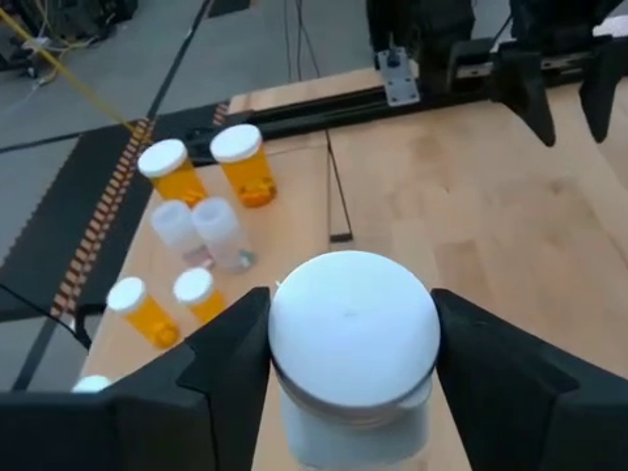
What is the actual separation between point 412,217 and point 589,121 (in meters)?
0.233

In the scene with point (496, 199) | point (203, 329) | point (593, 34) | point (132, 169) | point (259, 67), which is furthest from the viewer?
point (259, 67)

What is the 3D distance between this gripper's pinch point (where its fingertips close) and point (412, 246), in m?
0.422

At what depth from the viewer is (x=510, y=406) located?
68mm

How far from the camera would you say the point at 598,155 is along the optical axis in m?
0.547

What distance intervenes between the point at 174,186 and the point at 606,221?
0.468 meters

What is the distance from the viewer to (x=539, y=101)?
1.147 feet

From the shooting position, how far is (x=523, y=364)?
0.217 feet

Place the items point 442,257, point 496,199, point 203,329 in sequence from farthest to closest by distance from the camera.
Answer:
point 496,199 > point 442,257 > point 203,329

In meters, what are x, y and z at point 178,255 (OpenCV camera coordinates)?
(-0.116, 0.017, 0.361)

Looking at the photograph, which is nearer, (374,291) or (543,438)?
(543,438)

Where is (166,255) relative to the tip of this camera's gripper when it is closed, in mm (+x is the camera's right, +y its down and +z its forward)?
(-145, -2, 278)

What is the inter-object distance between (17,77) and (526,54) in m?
4.592

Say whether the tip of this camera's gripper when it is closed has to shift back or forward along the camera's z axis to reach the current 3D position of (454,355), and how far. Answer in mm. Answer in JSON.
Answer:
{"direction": "back", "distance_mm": 21}

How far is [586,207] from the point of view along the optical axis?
49.6 centimetres

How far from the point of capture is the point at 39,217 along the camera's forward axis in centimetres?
223.1

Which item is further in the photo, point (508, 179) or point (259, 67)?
point (259, 67)

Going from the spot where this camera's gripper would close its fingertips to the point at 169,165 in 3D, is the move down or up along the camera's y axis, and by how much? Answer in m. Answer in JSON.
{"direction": "up", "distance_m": 0.082}

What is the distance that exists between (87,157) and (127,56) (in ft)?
4.605

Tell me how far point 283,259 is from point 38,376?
5.394 feet

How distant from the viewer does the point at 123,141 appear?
2574mm

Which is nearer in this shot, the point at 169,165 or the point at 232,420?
the point at 232,420

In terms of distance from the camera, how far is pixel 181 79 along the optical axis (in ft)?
9.805

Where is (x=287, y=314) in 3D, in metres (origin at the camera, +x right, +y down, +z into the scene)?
(-0.006, 0.018, 0.097)

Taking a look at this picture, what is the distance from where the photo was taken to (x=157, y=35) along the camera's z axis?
3.680 m

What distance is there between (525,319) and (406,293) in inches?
15.07

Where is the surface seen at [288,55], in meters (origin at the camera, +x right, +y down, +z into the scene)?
(-0.173, -1.212, 2.859)
